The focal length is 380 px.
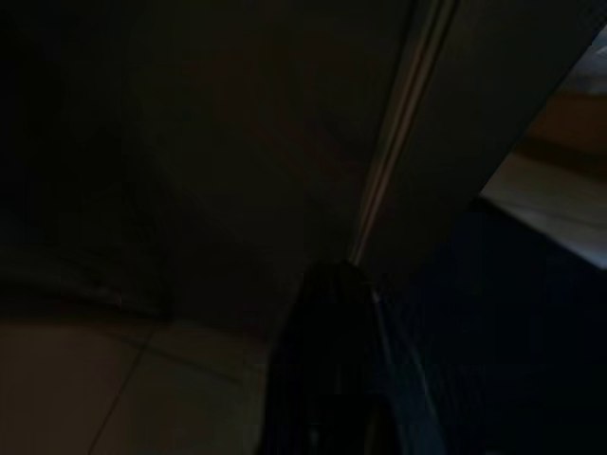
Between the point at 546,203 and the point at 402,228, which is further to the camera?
the point at 546,203

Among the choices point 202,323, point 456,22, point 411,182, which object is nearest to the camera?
point 456,22

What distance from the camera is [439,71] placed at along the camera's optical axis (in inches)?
5.98

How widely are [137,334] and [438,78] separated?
801mm

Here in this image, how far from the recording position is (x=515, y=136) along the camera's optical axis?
170 mm

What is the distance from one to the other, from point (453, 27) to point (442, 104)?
36mm

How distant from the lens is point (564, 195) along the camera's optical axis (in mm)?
941

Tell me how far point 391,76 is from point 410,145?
1.66 inches

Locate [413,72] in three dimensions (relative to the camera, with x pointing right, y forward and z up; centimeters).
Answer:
(4.6, 15.6, 6.6)

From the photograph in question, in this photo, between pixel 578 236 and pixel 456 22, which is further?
pixel 578 236

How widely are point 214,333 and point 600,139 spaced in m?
0.935

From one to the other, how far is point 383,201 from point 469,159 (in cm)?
6.2

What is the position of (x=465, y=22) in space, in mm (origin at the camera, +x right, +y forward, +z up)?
(58, 133, 74)

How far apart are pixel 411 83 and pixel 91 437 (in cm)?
82.5

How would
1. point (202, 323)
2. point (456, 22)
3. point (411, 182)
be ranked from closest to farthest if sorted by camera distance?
point (456, 22) → point (411, 182) → point (202, 323)

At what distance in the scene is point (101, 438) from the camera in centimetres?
69.1

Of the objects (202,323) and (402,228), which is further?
(202,323)

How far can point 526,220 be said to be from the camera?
0.905 meters

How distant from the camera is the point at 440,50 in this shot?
0.144m

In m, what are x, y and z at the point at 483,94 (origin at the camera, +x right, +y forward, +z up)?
(0.075, 0.156, 0.057)

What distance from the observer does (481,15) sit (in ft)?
0.424

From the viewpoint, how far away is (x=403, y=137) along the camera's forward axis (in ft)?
0.620

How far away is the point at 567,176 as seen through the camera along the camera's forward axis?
3.166 feet
